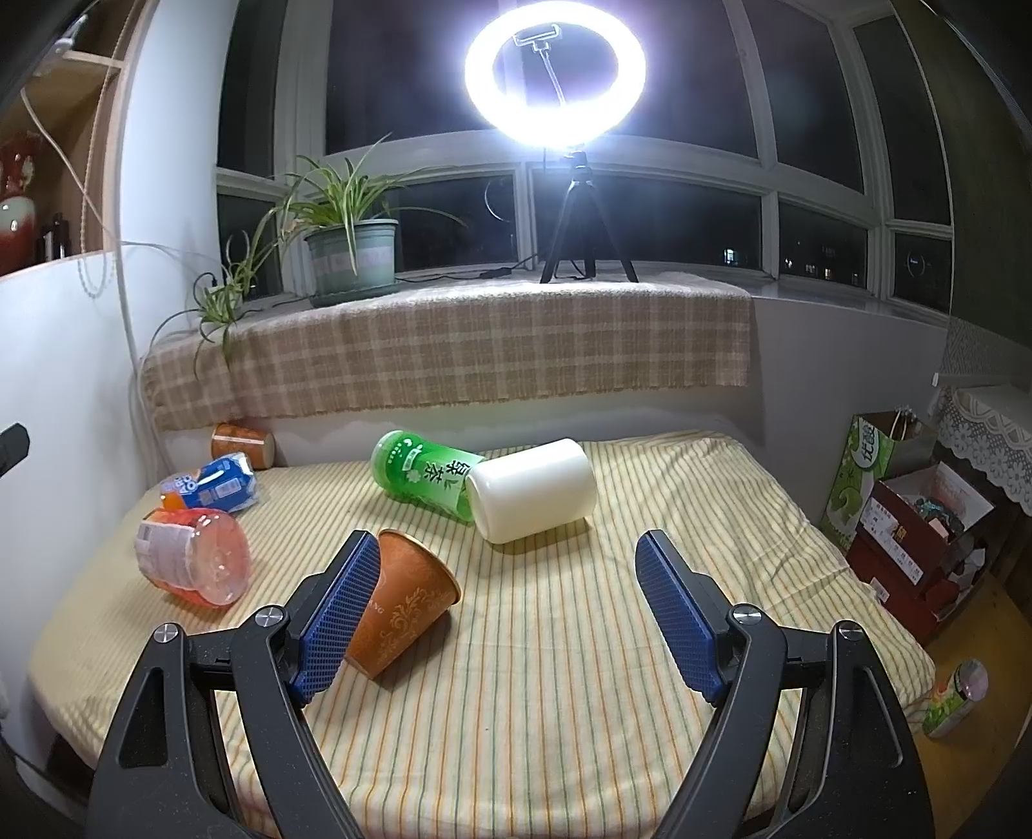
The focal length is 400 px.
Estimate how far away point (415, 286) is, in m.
0.588
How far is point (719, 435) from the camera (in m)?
0.482
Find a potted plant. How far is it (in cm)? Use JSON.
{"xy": [346, 228], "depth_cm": 42.6}
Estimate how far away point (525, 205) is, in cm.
103.6
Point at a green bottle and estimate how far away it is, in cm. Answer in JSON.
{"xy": [410, 467], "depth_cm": 36.8}
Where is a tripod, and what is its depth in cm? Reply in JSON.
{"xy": [582, 188], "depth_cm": 45.9}
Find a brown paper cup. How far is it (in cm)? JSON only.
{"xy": [417, 586], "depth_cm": 22.4}
